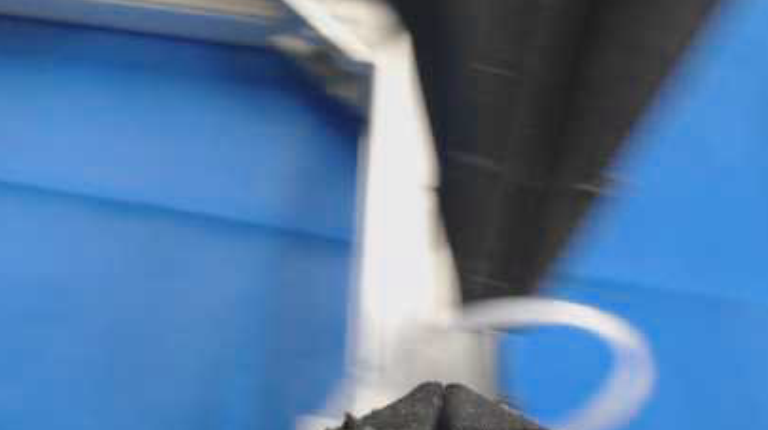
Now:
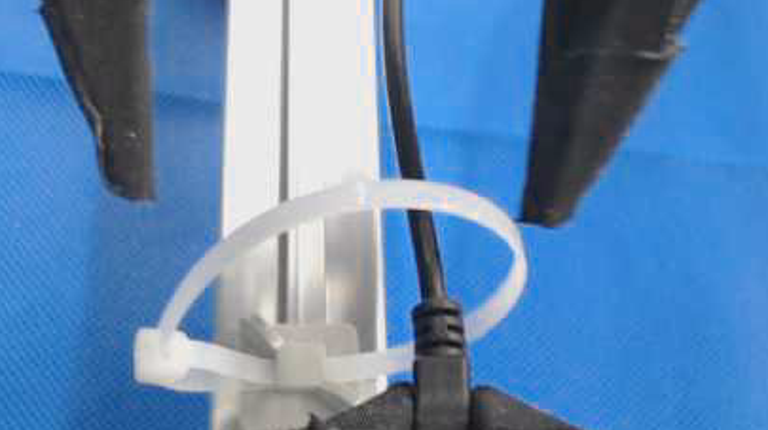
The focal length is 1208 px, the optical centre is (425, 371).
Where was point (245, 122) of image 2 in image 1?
[392, 256]
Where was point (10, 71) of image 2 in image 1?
[188, 207]
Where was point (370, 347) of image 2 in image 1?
hidden
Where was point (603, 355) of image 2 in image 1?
out of view
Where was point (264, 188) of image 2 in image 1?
[409, 310]
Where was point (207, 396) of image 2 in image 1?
out of view
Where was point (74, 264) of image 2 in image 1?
[242, 367]
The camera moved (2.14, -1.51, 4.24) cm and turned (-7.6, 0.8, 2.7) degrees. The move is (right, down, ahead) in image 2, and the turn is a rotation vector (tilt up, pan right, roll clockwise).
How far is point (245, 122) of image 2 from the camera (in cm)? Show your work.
Same point in image 1: (392, 256)
Lens distortion: small
With the camera's turn undone = (392, 256) rotated by (7.6, -0.8, -2.7) degrees = (365, 93)
Disparity in x = 365 - 245 = 120 px
Pixels from centre = 365 - 425 = -60 px
Depth = (focal length * move right - pixels from centre * move ahead) / disparity = (1208 * 2.14 - (-60) * 4.24) / 120 = (2585.12 - (-254.4)) / 120 = 2839.52 / 120 = 23.7 cm
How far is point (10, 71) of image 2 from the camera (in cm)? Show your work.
Same point in image 1: (188, 207)
Lens distortion: small
With the camera's turn undone = (188, 207) rotated by (7.6, -0.8, -2.7) degrees = (152, 51)
Disparity in x = 152 - 10 = 142 px
Pixels from centre = 152 - 425 = -273 px
Depth = (focal length * move right - pixels from centre * move ahead) / disparity = (1208 * 2.14 - (-273) * 4.24) / 142 = (2585.12 - (-1157.52)) / 142 = 3742.64 / 142 = 26.4 cm
